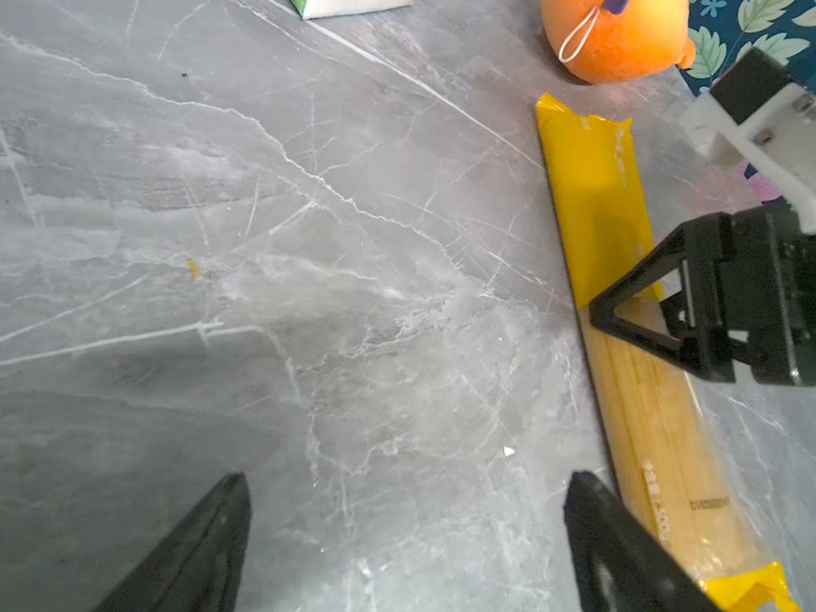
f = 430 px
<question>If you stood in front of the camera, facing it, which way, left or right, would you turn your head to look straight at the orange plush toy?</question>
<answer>left</answer>
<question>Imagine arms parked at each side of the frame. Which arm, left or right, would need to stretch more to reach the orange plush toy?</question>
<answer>left</answer>
